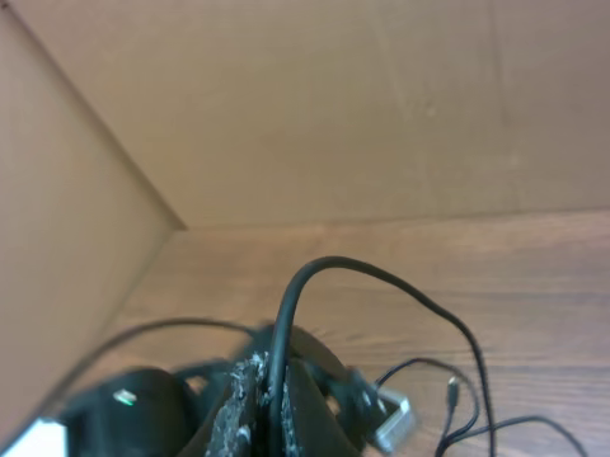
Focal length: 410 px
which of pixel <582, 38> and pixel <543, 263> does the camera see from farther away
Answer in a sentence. Comparing pixel <582, 38> with pixel <543, 263>, the object at greater depth is pixel <543, 263>.
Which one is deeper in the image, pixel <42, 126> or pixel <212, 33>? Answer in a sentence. Between pixel <42, 126> and pixel <212, 33>, the one that lies farther from the camera is pixel <42, 126>.
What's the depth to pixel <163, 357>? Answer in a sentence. Along the camera's viewing axis, pixel <163, 357> is 84.2 centimetres out.
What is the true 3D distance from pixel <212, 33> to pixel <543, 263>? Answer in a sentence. The estimated distance from pixel <543, 263> to pixel <212, 33> is 62.2 centimetres.
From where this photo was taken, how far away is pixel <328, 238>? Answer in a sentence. From where the picture was taken, pixel <328, 238> is about 87.6 centimetres away.
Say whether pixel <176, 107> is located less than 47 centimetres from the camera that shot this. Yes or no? No
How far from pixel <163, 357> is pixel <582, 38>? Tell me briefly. Straight-line distance, pixel <582, 38> to pixel <163, 357>: 86.2 centimetres.
